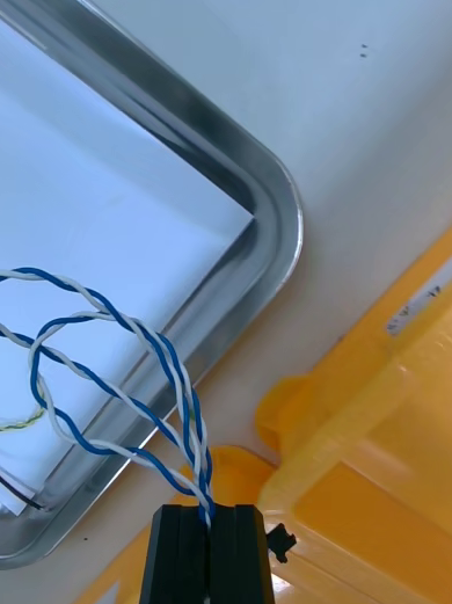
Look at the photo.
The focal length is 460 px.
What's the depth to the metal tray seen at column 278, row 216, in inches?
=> 7.1 inches
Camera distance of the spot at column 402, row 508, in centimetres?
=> 27.4 centimetres
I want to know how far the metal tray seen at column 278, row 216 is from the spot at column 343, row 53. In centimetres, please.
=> 7.6 centimetres
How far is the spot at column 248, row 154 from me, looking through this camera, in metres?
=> 0.171 metres
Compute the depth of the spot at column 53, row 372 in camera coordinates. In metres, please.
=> 0.230 metres
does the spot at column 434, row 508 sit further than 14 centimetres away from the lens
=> yes
